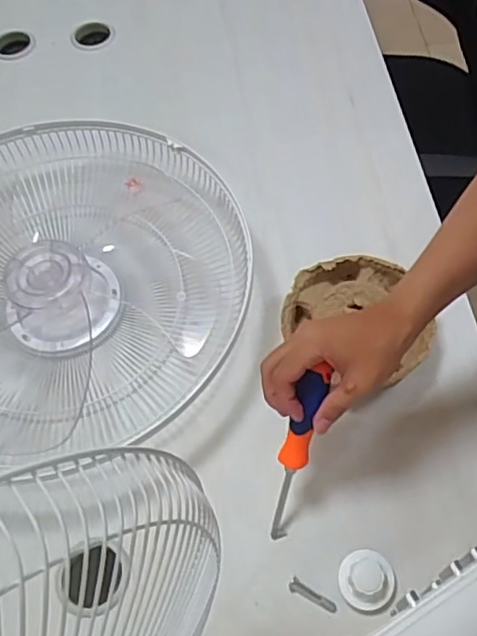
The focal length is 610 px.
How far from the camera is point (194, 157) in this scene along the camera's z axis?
2.421 feet

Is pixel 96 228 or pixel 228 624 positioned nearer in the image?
pixel 228 624

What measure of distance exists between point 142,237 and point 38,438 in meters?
0.273

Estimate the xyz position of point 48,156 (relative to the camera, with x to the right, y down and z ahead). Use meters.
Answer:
(-0.239, -0.207, 0.801)

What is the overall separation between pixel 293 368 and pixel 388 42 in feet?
5.171

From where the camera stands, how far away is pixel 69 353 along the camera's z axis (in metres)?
0.703

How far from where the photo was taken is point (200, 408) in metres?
0.665

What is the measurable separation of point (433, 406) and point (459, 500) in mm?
103

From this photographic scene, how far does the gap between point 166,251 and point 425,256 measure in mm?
364

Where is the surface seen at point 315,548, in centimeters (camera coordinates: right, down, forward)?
(7.4, 21.9, 57.8)

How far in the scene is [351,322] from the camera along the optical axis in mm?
509

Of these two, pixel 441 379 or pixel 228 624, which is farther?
pixel 441 379

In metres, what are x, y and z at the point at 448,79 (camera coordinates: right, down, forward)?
(0.436, -0.494, 1.222)

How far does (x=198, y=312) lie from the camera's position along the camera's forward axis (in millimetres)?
703

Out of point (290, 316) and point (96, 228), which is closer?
point (290, 316)

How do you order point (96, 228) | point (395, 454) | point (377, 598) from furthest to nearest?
point (96, 228)
point (395, 454)
point (377, 598)

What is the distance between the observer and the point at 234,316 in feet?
2.238

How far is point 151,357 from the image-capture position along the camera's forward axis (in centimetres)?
69.3

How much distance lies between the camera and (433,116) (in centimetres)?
127.9

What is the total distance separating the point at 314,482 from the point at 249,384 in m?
0.129

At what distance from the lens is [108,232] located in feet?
2.545

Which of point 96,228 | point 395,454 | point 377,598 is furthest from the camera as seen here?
point 96,228

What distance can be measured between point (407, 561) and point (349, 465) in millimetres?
108
